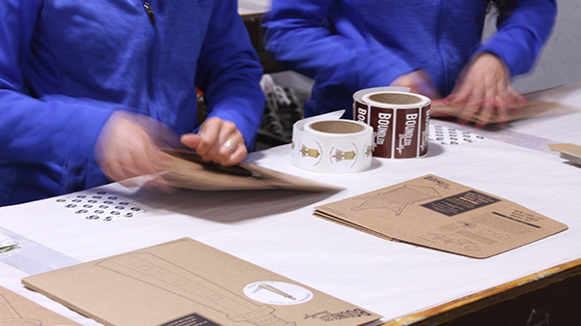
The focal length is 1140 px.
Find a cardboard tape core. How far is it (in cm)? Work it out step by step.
Pixel: (337, 127)
Opposite edges: (311, 126), (364, 128)
Apparent size = √((364 - 311)² + (128 - 126)²) = 53 px
Real size ≈ 7.6 cm
Depth = focal length × real size / apparent size = 1140 × 7.6 / 53 = 163.5 cm
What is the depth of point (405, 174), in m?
1.584
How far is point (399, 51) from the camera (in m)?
1.911
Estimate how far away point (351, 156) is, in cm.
157.6
